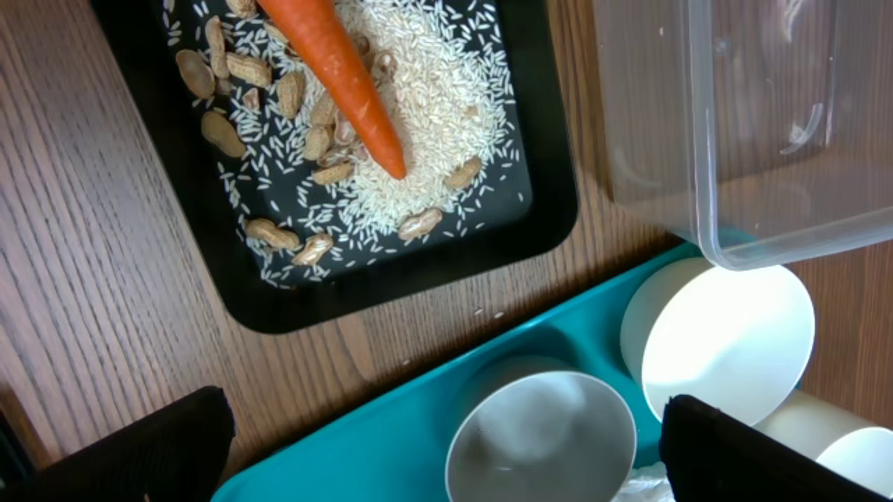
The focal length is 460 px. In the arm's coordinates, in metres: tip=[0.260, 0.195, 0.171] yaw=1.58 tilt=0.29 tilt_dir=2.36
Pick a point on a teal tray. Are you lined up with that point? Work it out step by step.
Teal tray: at (373, 458)
Where the gripper would land: (384, 234)
Gap right in the image ≈ -0.012 m
Gap up in the image ≈ -0.152 m
Image right, in the arm's axes = (cos(yaw), sin(yaw)) = (cos(1.58), sin(1.58)) = (-0.009, 1.000)
Image up, in the arm's axes = (-sin(yaw), cos(yaw)) = (-1.000, -0.009)
Move = gap right × image right + gap up × image up = -0.012 × (-0.009, 1.000) + (-0.152) × (-1.000, -0.009) = (0.152, -0.011) m
New position = tip + move = (0.260, 0.195) + (0.152, -0.011) = (0.412, 0.184) m
Distance to move = √(0.152² + (-0.011)²) = 0.152 m
Lined up (within 0.02 m)? 0.152 ≥ 0.02, so no
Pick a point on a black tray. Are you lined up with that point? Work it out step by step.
Black tray: at (274, 311)
Where the gripper would land: (384, 234)
Gap right in the image ≈ -0.061 m
Gap up in the image ≈ -0.036 m
Image right, in the arm's axes = (cos(yaw), sin(yaw)) = (cos(1.58), sin(1.58)) = (-0.009, 1.000)
Image up, in the arm's axes = (-sin(yaw), cos(yaw)) = (-1.000, -0.009)
Move = gap right × image right + gap up × image up = -0.061 × (-0.009, 1.000) + (-0.036) × (-1.000, -0.009) = (0.037, -0.061) m
New position = tip + move = (0.260, 0.195) + (0.037, -0.061) = (0.297, 0.134) m
Distance to move = √(0.037² + (-0.061)²) = 0.071 m
Lined up (within 0.02 m)? 0.071 ≥ 0.02, so no
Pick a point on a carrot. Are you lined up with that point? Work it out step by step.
Carrot: at (304, 32)
Where the gripper would land: (384, 234)
Gap right in the image ≈ -0.035 m
Gap up in the image ≈ 0.099 m
Image right, in the arm's axes = (cos(yaw), sin(yaw)) = (cos(1.58), sin(1.58)) = (-0.009, 1.000)
Image up, in the arm's axes = (-sin(yaw), cos(yaw)) = (-1.000, -0.009)
Move = gap right × image right + gap up × image up = -0.035 × (-0.009, 1.000) + 0.099 × (-1.000, -0.009) = (-0.099, -0.036) m
New position = tip + move = (0.260, 0.195) + (-0.099, -0.036) = (0.161, 0.159) m
Distance to move = √((-0.099)² + (-0.036)²) = 0.105 m
Lined up (within 0.02 m)? 0.105 ≥ 0.02, so no
